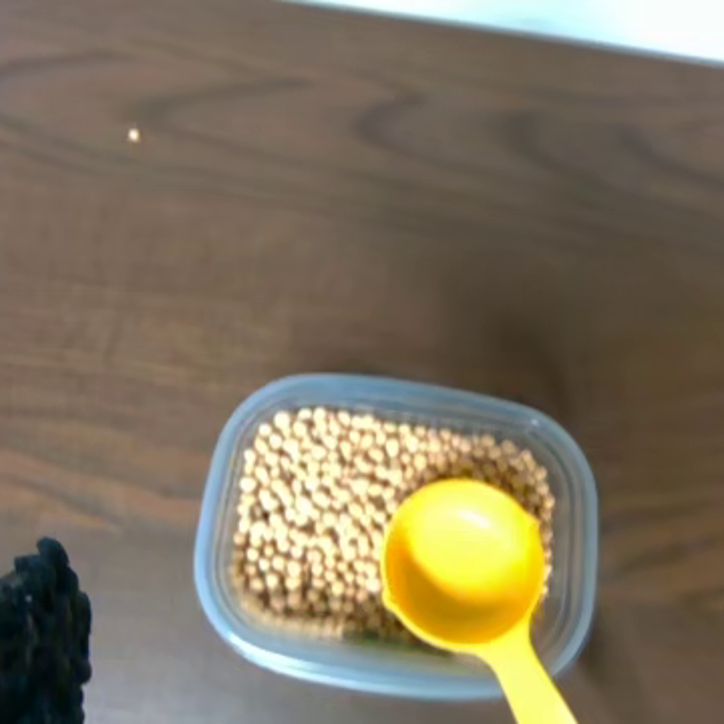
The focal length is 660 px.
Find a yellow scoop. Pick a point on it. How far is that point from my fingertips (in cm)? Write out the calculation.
Where the fingertips would meet: pixel (386, 598), depth ≈ 9.5 cm
Yellow scoop: pixel (463, 562), depth ≈ 26.8 cm
Ahead = object depth − fingertip depth = 26.8 − 9.5 = 17.3 cm
Right of the fingertips ≈ 3.1 cm
Down from the fingertips ≈ 4.9 cm
Total distance = √(ahead² + right² + down²) = √(17.3² + 3.1² + 4.9²) = 18.2 cm
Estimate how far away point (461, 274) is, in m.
0.380
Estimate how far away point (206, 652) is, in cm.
31.0
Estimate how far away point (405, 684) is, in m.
0.249
